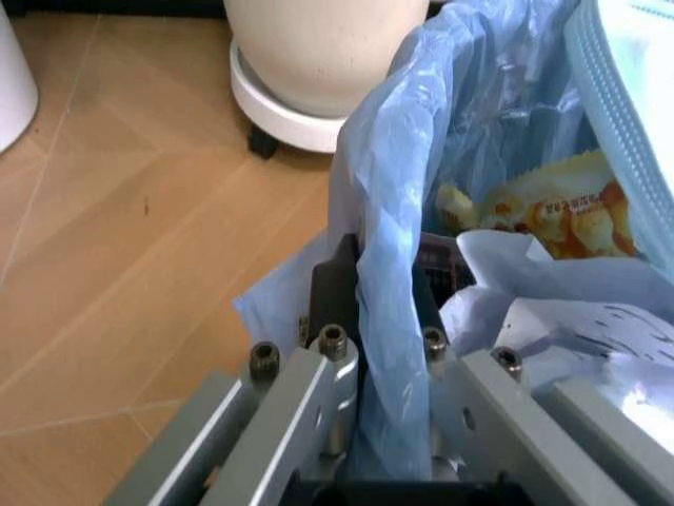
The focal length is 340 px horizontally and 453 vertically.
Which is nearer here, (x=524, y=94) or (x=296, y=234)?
(x=524, y=94)

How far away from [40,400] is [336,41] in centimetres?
55.2

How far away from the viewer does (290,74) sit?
0.571 meters

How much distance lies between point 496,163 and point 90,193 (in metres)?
0.678

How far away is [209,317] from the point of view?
1.725 feet

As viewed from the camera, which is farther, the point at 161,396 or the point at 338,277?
the point at 161,396

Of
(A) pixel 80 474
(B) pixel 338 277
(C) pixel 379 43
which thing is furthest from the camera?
(C) pixel 379 43

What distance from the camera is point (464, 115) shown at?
175mm

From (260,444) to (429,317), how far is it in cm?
5.8

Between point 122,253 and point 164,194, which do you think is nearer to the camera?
point 122,253

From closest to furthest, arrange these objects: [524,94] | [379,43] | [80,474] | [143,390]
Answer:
[524,94] < [80,474] < [143,390] < [379,43]

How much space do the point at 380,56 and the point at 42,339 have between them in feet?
1.963

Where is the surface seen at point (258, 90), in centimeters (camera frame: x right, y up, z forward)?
(-14.3, 23.0, 63.7)

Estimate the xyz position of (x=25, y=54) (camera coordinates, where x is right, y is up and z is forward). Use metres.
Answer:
(-0.709, 0.343, 0.779)

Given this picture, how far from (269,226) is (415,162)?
1.779 feet

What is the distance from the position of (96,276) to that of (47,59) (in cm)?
52.3

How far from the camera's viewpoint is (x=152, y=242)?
0.577 m

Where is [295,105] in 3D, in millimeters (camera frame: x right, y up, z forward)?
(-72, 201, 619)

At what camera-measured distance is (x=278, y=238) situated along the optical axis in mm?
615

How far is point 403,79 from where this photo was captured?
0.116 meters

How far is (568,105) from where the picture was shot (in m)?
0.170

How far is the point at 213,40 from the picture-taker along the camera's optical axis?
2.969 feet

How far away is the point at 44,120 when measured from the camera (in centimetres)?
68.4
